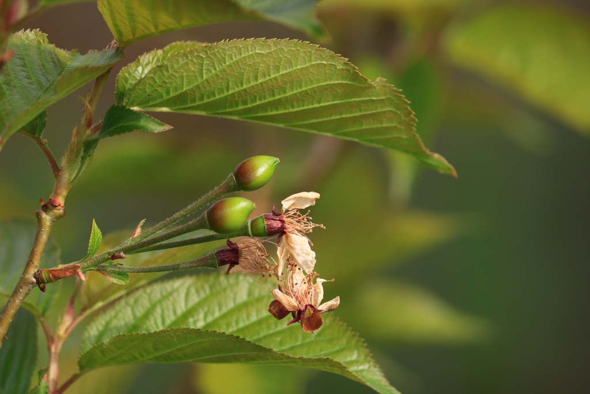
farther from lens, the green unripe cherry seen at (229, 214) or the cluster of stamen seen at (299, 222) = cluster of stamen
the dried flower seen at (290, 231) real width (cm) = 1.4
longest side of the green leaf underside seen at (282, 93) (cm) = 6.3
